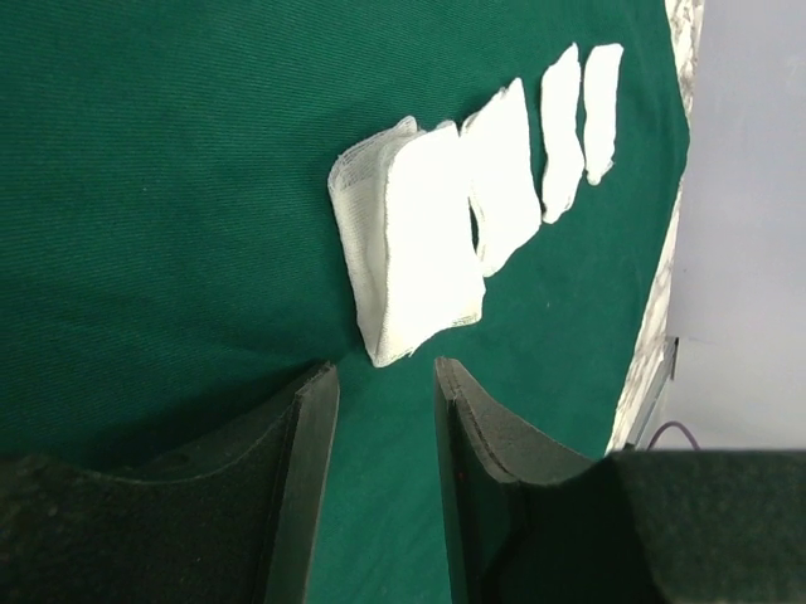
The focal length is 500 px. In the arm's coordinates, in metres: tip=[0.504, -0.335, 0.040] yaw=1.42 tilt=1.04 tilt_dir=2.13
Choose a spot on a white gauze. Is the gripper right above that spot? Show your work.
White gauze: pixel (602, 63)
Where the gripper would land: (354, 361)
Error right in the picture ≈ 0.196 m
Error up in the picture ≈ 0.116 m
Picture right, in the arm's axes = (cos(yaw), sin(yaw)) = (cos(1.42), sin(1.42)) = (0.150, 0.989)
Picture up, in the arm's axes = (-sin(yaw), cos(yaw)) = (-0.989, 0.150)
Move = error right · picture right + error up · picture up = 0.196 · (0.150, 0.989) + 0.116 · (-0.989, 0.150) = (-0.085, 0.211) m
New position = tip + move = (0.504, -0.335) + (-0.085, 0.211) = (0.419, -0.124) m
Length of the move = √((-0.085)² + 0.211²) = 0.227 m
Lined up (within 0.02 m)? 0.227 ≥ 0.02, so no
